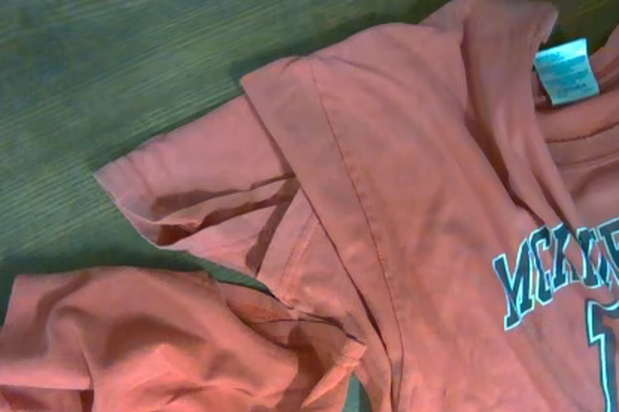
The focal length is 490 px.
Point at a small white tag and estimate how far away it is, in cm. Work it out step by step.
Position in the image: (561, 61)
Edge pixels: (558, 47), (574, 101)
Size in pixels = sqrt((574 - 558)**2 + (101 - 47)**2) = 56 px
True size ~ 3.4 cm
Distance from the camera = focal length * true size / size in pixels = 490 * 3.4 / 56 = 29.8 cm
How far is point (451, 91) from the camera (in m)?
0.279
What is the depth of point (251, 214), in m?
0.259
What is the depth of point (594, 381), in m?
0.300
